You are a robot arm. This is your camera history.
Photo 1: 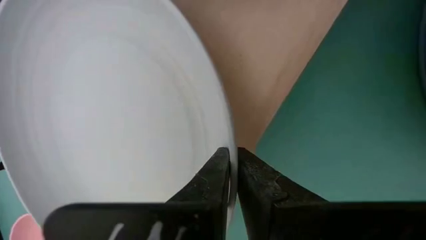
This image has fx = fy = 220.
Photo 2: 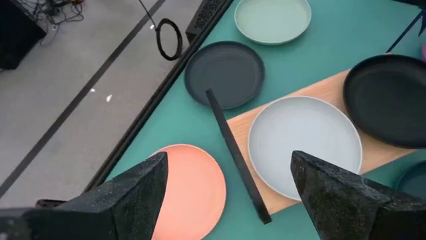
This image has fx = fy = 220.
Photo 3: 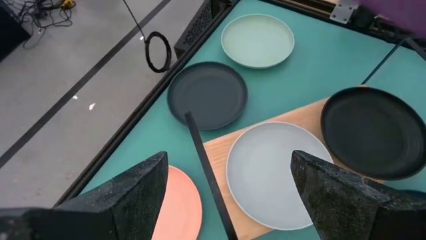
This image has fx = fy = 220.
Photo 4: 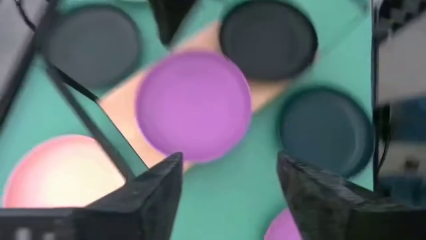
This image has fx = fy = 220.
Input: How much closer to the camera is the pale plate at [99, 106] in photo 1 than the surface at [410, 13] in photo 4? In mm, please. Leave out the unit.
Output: 490
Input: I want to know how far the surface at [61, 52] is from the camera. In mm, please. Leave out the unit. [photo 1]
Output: 152
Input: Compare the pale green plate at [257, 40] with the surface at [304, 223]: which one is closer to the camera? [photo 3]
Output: surface at [304, 223]
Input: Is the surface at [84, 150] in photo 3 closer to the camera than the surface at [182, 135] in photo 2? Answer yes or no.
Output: No.
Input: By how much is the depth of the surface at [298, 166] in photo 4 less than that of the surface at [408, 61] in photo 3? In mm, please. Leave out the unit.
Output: 464
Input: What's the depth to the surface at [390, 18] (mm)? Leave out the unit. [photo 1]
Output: 119
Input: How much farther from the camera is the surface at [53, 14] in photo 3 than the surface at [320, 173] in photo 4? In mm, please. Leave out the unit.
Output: 2082
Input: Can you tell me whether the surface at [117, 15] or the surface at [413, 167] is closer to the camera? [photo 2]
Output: surface at [413, 167]
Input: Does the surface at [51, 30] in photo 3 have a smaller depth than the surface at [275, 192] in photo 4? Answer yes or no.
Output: No.
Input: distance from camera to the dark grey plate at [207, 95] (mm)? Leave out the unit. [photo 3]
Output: 541
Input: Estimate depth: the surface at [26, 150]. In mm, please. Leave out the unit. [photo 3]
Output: 1521
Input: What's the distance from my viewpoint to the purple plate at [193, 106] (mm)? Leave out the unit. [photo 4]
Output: 390
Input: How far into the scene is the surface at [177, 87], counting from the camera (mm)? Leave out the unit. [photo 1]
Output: 130
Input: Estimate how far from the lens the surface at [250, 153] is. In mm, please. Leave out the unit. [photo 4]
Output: 413
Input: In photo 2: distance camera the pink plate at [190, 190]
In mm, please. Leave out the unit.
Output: 434
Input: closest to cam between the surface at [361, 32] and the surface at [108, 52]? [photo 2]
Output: surface at [361, 32]
